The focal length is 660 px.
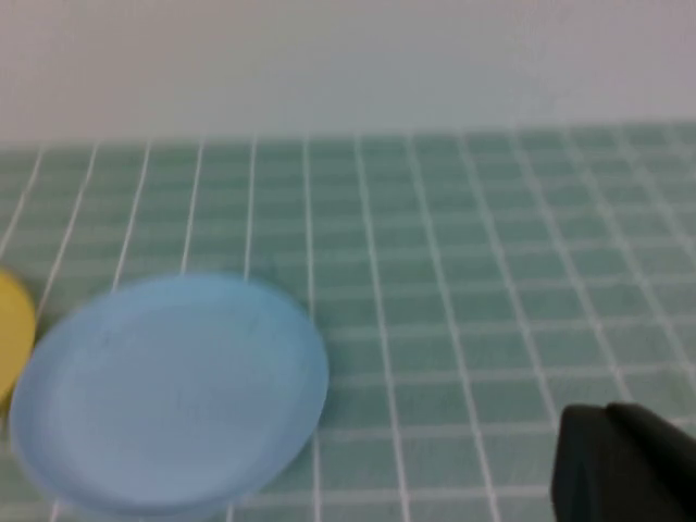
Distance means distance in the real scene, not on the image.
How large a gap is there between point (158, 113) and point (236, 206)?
0.431 feet

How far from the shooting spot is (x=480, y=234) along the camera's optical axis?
53.6 centimetres

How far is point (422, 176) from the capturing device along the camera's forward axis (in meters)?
0.594

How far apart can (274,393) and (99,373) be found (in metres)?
0.117

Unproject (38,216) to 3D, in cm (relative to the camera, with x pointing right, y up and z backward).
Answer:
(-25.5, 4.4, -56.2)

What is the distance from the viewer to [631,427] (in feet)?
0.332

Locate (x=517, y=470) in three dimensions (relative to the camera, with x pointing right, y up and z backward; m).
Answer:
(0.104, -0.117, -0.385)

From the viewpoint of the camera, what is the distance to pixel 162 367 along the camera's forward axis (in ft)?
1.439

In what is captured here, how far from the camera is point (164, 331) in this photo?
46.1cm

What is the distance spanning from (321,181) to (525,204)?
0.590 feet

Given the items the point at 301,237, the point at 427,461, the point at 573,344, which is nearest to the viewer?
the point at 427,461

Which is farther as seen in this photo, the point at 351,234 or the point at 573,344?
the point at 351,234

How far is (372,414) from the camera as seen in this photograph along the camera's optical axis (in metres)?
0.412

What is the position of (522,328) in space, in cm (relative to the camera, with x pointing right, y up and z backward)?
(12.9, -4.2, -46.2)

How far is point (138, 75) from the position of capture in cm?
59.5

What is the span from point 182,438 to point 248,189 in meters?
0.255

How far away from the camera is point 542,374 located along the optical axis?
1.423ft

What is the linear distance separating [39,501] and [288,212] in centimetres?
28.9

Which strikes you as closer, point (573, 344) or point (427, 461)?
point (427, 461)

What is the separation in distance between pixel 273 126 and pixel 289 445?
34.4 cm

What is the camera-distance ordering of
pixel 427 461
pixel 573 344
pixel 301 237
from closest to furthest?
pixel 427 461, pixel 573 344, pixel 301 237

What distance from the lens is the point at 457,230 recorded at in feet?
1.776

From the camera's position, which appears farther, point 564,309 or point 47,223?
point 47,223
